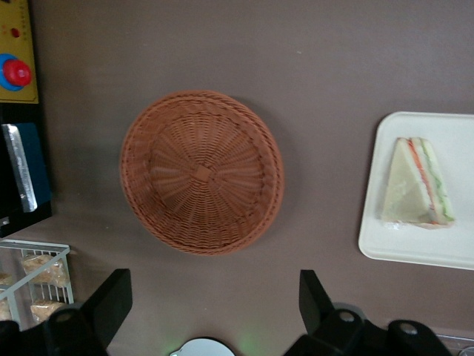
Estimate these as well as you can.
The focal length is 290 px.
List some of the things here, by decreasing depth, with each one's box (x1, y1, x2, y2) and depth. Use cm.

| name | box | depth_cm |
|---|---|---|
| white wire basket | [0, 239, 74, 329] | 68.8 |
| packaged bread | [30, 300, 66, 323] | 66.1 |
| packaged bread | [22, 254, 70, 287] | 62.8 |
| brown wicker basket | [121, 90, 284, 255] | 53.3 |
| wrapped sandwich | [381, 137, 455, 228] | 48.8 |
| red emergency stop button | [3, 59, 32, 87] | 47.1 |
| white tray | [358, 112, 474, 270] | 45.9 |

